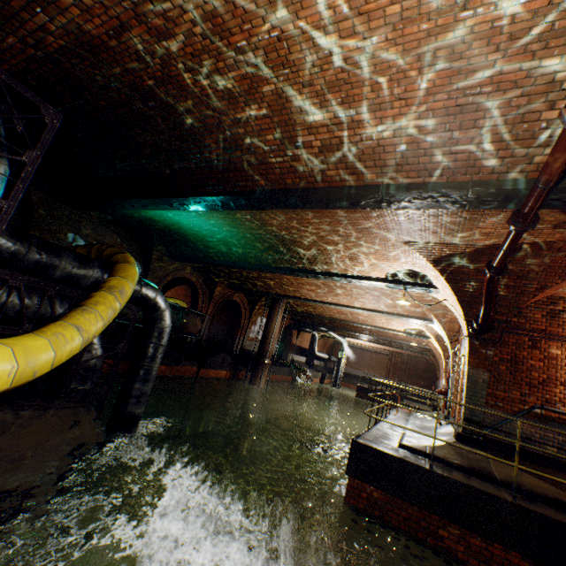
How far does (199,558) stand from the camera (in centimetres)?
864

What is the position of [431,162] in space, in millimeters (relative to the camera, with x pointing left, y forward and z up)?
(-2151, 4109, 1753)

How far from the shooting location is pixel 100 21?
3.56 meters

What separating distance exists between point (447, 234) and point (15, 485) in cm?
749

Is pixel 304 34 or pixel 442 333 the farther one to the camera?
pixel 442 333

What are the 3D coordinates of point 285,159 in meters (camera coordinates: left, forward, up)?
(-0.04, 5.01, 2.18)

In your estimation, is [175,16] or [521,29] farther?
[175,16]

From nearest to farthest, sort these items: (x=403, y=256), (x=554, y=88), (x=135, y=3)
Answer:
(x=554, y=88)
(x=135, y=3)
(x=403, y=256)

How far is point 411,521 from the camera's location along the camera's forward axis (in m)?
5.26

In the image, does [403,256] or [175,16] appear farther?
[403,256]

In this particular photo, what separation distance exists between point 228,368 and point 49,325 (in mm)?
15669

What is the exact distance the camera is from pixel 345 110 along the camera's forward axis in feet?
12.7

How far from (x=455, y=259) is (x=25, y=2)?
8.69 m

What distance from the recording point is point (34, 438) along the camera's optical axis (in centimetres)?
246

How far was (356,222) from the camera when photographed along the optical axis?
672 cm

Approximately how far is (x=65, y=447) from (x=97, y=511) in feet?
2.58

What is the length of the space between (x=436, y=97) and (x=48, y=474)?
538cm

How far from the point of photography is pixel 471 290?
726 cm

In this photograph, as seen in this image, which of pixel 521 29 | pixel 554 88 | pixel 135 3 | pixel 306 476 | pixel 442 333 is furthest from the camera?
pixel 306 476

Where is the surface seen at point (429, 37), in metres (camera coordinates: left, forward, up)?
(-1.49, 2.87, 2.49)

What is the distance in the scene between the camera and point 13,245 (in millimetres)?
4102

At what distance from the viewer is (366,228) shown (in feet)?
23.0

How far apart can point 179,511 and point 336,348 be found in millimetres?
41636
